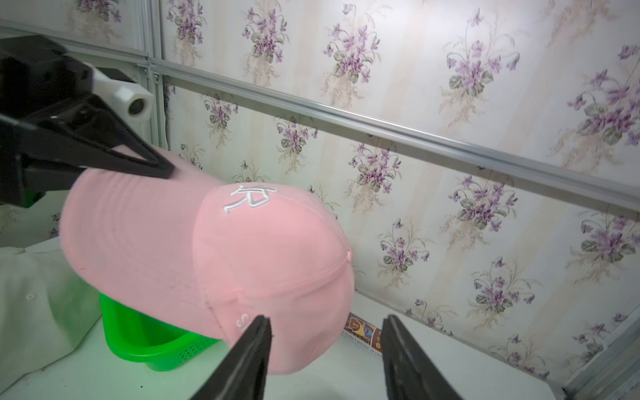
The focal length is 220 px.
### How far is point (537, 239) from where the picture was taken? (in centimetres) Leave out the unit.
44.8

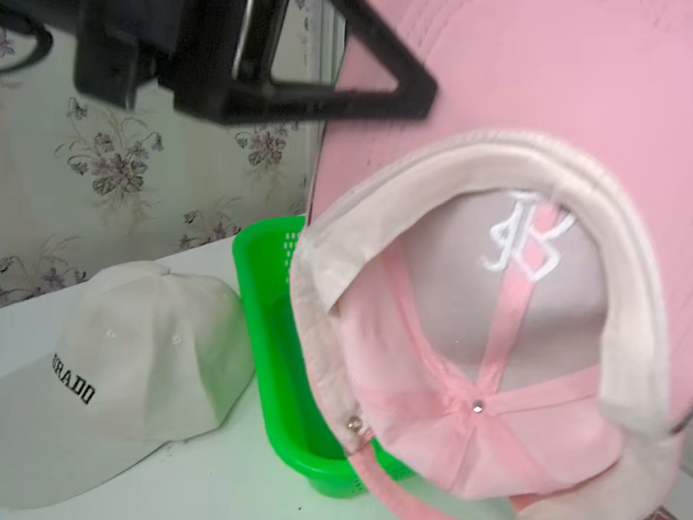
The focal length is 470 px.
### How far is point (486, 339) from where the picture was taken? (in centimetres) Leave out the unit.
22.1

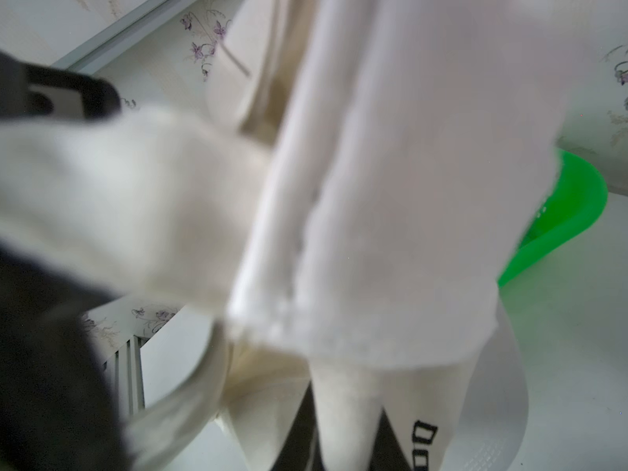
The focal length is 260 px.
### How far is point (280, 434) from where the picture was taken? (in centimetres) Leave out the unit.
12.0

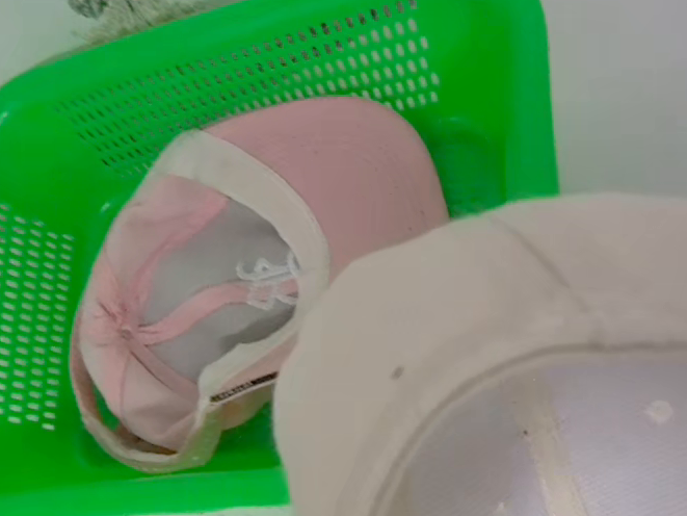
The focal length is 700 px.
### How far is point (350, 100) from where the picture was taken? (in centimetres) Leave out the unit.
43.7

